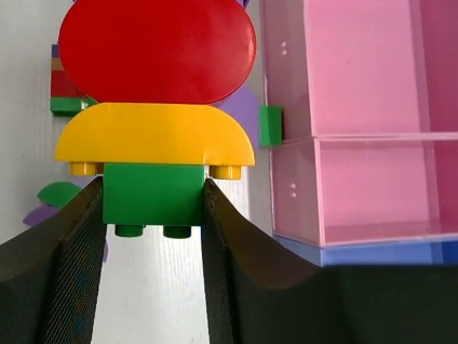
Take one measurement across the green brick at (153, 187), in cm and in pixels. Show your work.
True size ≈ 1.9 cm
Edges: (153, 225), (154, 164)
Size in pixels = √((154 - 153)² + (225 - 164)²) = 61 px
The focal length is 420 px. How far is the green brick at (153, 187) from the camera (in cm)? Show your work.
Depth = focal length · true size / size in pixels = 420 · 1.9 / 61 = 13.1 cm
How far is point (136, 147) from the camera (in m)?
0.132
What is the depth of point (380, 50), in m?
0.390
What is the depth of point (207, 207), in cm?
12.2
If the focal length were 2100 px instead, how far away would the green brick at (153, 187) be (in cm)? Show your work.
Depth = focal length · true size / size in pixels = 2100 · 1.9 / 61 = 65.4 cm
